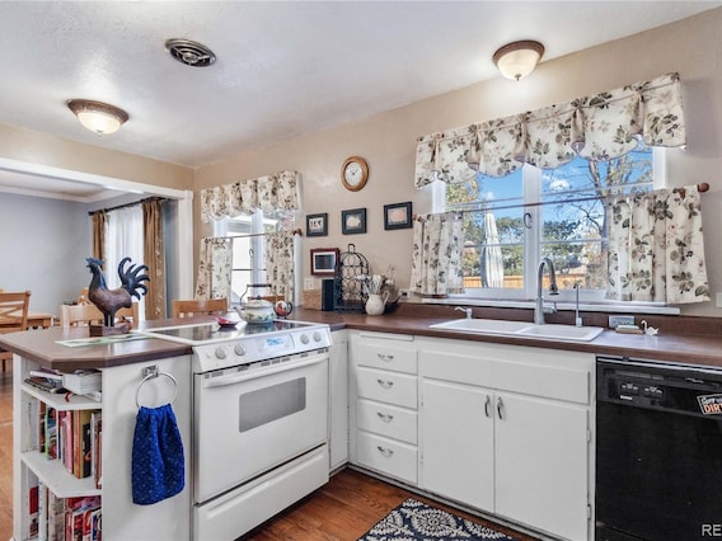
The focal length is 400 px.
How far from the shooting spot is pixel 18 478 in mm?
1775

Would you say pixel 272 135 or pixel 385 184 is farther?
pixel 272 135

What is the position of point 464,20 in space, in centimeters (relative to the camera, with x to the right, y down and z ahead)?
(51, -123, 193)

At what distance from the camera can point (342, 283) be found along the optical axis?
3.18 meters

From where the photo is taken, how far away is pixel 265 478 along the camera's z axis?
192cm

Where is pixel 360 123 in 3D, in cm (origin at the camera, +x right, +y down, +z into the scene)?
(0, -117, 317)

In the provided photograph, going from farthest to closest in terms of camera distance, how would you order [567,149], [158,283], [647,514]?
[158,283]
[567,149]
[647,514]

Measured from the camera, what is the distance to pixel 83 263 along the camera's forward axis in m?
6.89

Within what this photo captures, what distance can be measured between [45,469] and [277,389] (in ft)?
3.10

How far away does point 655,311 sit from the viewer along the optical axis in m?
1.94

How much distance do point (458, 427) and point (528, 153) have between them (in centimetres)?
160

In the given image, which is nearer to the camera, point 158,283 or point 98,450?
point 98,450

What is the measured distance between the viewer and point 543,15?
1883 millimetres

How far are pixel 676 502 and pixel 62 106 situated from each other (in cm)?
424

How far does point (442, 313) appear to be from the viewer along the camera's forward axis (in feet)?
8.77

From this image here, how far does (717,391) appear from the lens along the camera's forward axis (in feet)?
4.33

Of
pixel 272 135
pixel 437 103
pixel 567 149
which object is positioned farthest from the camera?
pixel 272 135

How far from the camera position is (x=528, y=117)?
2300 mm

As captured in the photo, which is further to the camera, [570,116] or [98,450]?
[570,116]

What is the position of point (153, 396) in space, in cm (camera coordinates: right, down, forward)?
(-80, 49, 158)

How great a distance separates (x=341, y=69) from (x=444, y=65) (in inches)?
24.5

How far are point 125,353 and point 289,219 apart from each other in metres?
2.38

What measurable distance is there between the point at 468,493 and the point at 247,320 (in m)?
1.45
